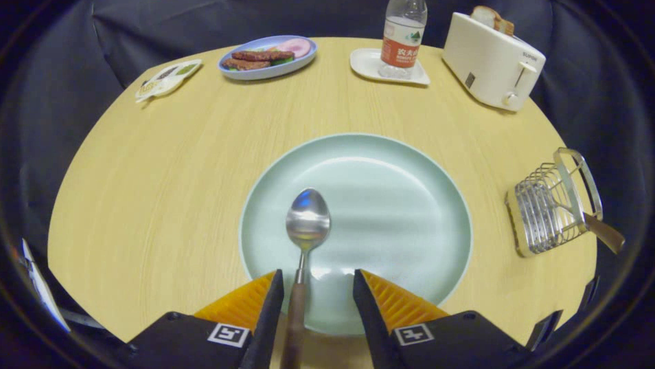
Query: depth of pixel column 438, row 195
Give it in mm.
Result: 200 millimeters.
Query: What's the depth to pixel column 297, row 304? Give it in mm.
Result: 134 millimeters.
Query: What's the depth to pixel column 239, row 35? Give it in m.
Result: 0.491 meters.
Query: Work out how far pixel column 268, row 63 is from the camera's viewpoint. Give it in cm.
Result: 32.8 centimeters.
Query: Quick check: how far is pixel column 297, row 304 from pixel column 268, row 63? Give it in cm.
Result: 40.4 centimeters.
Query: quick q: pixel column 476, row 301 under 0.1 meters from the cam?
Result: No.
